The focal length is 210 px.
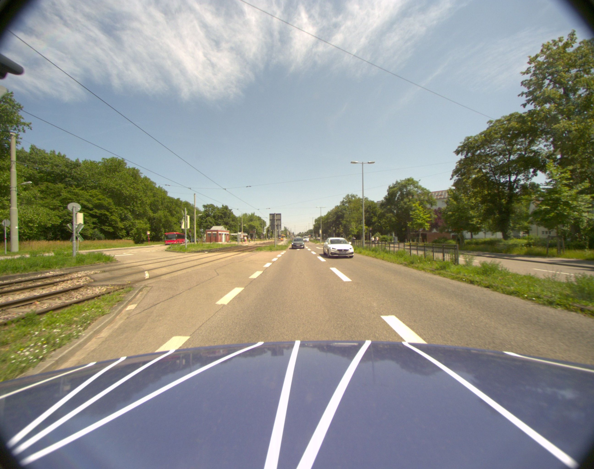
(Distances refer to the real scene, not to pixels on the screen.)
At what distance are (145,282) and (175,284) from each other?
1.50m

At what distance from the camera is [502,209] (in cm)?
2126

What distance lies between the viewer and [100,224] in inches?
1804

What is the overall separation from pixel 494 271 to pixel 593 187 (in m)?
16.8

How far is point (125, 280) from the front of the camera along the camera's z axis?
7679 mm

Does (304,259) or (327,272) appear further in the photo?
(304,259)

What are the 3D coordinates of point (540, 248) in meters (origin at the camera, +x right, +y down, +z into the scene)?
(17.54, 0.86, 15.10)

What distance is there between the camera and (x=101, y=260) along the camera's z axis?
38.4 feet

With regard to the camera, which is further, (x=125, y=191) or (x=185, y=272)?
(x=125, y=191)

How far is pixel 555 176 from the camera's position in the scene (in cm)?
1353

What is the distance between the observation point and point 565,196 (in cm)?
1321

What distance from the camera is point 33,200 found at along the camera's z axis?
29377 millimetres

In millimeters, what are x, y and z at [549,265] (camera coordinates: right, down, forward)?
(13389, 1554, 11119)

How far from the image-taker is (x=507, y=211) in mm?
21154

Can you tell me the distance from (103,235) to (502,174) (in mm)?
69766

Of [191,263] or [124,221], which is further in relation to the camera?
[124,221]

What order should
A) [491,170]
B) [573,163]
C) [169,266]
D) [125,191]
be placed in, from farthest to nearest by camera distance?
[125,191], [491,170], [573,163], [169,266]

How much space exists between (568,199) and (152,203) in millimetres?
88300

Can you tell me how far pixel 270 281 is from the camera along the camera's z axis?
780 centimetres

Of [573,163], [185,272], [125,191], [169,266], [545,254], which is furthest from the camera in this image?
[125,191]

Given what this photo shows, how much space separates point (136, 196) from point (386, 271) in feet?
211

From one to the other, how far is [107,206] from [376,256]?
57731 millimetres

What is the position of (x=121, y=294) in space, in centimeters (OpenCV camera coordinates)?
(-514, 167, 607)
